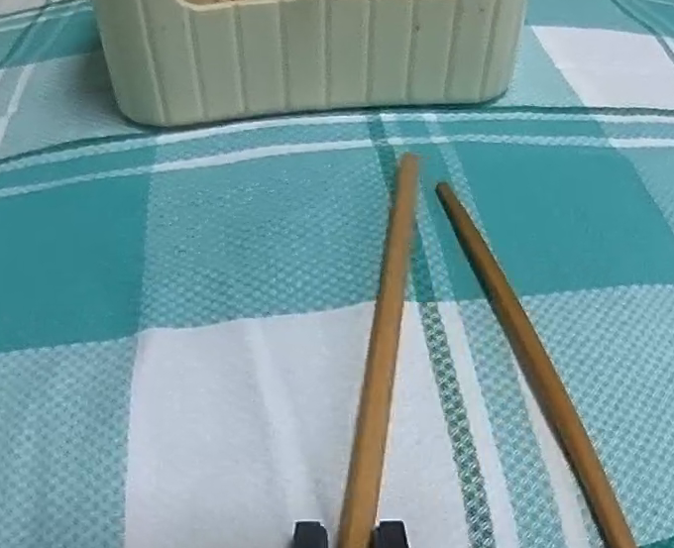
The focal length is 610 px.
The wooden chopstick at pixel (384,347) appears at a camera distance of fifteen centimetres.
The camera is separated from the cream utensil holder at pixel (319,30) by twenty centimetres.
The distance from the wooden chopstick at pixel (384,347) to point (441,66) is twelve centimetres.
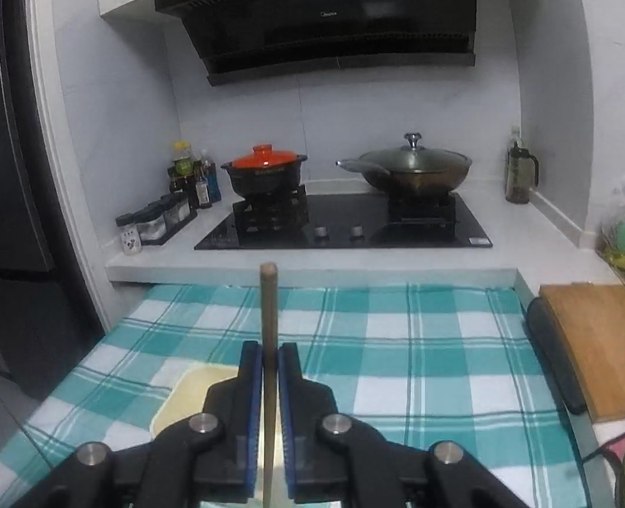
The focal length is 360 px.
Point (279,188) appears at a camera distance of ninety-nine centimetres.
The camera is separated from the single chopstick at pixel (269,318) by thirteen centimetres.
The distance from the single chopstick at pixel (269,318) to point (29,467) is fifty-five centimetres.
